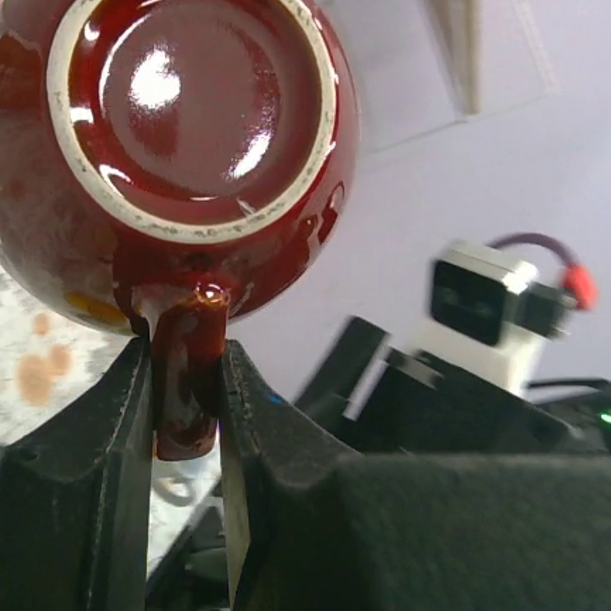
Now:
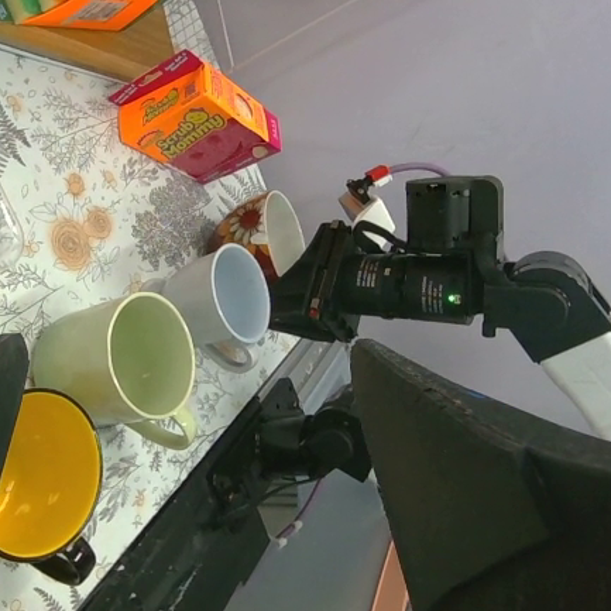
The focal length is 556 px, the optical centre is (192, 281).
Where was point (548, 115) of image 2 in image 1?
hidden
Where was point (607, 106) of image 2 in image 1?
hidden
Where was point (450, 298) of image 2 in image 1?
moved
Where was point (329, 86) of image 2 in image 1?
hidden
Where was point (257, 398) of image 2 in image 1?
[189, 527]
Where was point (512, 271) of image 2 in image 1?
moved
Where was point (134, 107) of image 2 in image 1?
hidden
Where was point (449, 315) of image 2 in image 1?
moved
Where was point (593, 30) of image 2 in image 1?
[466, 223]
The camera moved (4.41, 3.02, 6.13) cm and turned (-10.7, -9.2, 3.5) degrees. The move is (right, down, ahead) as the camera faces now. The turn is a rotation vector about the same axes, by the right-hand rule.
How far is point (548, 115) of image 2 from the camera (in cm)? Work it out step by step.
In image 1: hidden, so can't triangulate
Depth by eye ≈ 60.0 cm
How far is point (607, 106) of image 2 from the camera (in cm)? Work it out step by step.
In image 1: hidden, so can't triangulate
Depth by eye ≈ 57.0 cm
